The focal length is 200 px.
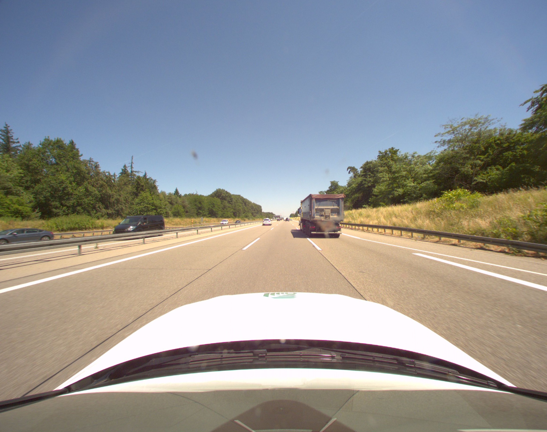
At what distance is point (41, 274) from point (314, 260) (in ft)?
26.4

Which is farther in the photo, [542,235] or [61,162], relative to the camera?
[61,162]

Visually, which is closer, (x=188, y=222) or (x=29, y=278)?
(x=29, y=278)

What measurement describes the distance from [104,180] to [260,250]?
55.8 meters

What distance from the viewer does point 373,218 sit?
91.4ft

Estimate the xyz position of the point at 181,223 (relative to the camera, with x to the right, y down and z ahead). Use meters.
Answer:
(-27.52, 2.37, 58.63)

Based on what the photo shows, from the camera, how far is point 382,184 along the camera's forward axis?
49656 mm

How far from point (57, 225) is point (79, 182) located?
2241 centimetres

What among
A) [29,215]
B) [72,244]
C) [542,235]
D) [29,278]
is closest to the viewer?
[29,278]

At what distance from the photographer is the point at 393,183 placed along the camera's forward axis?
38.5 m

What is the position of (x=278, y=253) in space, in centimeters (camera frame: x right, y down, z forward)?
(5, 164, 879)

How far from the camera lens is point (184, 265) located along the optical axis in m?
6.68

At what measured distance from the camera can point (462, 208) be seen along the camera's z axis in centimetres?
1486

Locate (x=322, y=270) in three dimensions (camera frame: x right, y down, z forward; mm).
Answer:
(1269, 1537, 5740)

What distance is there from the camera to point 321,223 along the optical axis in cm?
1498

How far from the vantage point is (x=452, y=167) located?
32.3 m

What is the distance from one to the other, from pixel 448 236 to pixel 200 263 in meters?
13.2

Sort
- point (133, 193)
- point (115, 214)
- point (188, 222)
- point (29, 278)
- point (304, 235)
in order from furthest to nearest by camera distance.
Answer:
point (133, 193), point (188, 222), point (115, 214), point (304, 235), point (29, 278)

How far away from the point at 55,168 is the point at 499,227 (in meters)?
61.8

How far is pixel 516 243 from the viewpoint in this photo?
8320 millimetres

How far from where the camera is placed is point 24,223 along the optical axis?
80.8 ft

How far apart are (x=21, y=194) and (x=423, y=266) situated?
188ft

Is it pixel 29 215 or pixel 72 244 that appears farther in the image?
pixel 29 215
